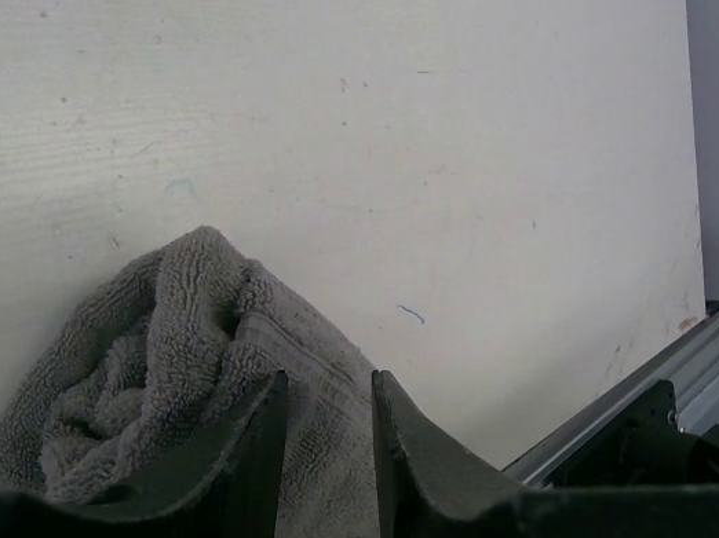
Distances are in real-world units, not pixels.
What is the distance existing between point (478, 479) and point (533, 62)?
38.0cm

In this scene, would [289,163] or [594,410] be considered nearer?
[289,163]

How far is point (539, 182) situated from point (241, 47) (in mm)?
240

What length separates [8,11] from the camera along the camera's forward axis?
196 mm

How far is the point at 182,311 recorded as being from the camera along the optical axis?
0.469ft

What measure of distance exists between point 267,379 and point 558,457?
342 mm

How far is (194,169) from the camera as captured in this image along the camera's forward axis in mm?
238

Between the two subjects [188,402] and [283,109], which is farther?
[283,109]

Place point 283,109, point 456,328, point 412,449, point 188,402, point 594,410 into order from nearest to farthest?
point 412,449, point 188,402, point 283,109, point 456,328, point 594,410

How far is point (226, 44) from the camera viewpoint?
24.7 centimetres

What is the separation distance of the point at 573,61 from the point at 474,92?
12.8cm

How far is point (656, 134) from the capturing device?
516 millimetres

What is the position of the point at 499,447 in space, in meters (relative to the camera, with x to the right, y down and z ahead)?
(0.098, 0.126, 0.373)

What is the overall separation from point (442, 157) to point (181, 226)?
0.171 meters

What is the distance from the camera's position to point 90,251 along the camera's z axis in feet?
0.696

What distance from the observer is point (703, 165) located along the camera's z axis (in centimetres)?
62.4

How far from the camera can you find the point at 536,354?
398 millimetres

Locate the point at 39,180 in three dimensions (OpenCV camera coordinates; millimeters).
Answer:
(-120, -33, 201)

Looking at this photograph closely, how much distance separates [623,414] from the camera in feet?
1.517

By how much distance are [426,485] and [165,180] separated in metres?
0.195

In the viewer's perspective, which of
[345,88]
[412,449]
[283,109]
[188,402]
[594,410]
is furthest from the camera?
[594,410]

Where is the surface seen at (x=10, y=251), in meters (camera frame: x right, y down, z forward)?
(-0.128, -0.007, 0.196)
